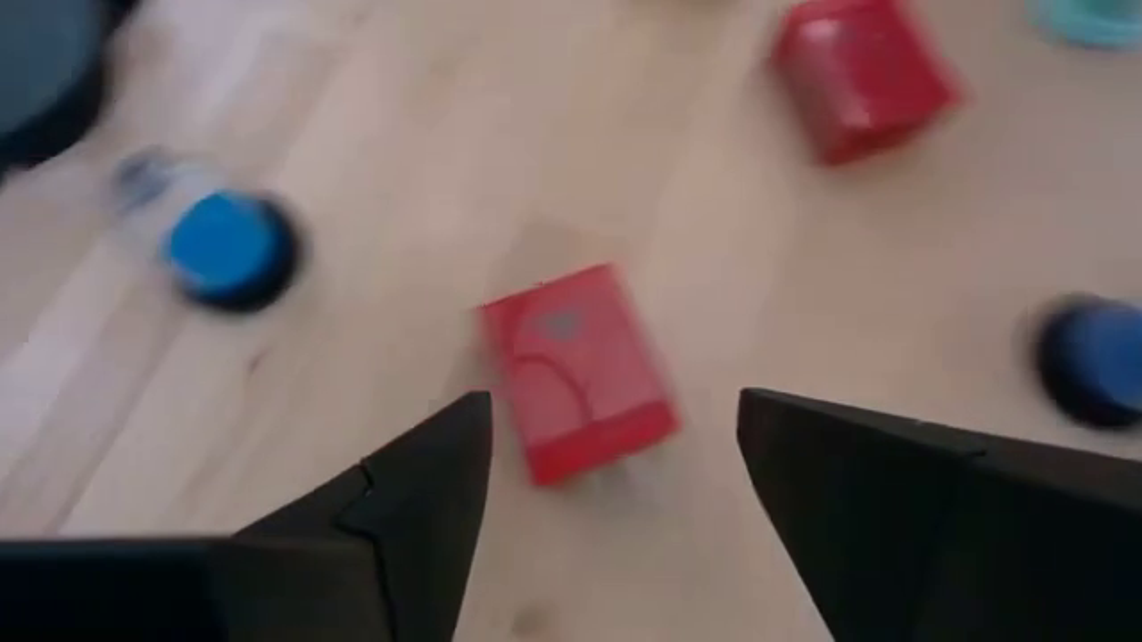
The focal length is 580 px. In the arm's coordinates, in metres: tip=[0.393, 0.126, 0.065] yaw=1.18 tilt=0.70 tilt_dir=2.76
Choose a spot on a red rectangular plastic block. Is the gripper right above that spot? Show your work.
Red rectangular plastic block: at (589, 398)
Where the gripper would land: (609, 450)
Gap right in the image ≈ -0.005 m
Gap up in the image ≈ 0.014 m
Image right, in the arm's axes = (cos(yaw), sin(yaw)) = (cos(1.18), sin(1.18)) = (0.381, 0.925)
Image up, in the arm's axes = (-sin(yaw), cos(yaw)) = (-0.925, 0.381)
Move = gap right * image right + gap up * image up = -0.005 * (0.381, 0.925) + 0.014 * (-0.925, 0.381) = (-0.015, 0.001) m
Goal = tip + move = (0.393, 0.126) + (-0.015, 0.001) = (0.378, 0.127) m
Length of the move = sqrt((-0.015)^2 + 0.001^2) = 0.015 m
Lined up (within 0.02 m)? 0.015 < 0.02, so yes
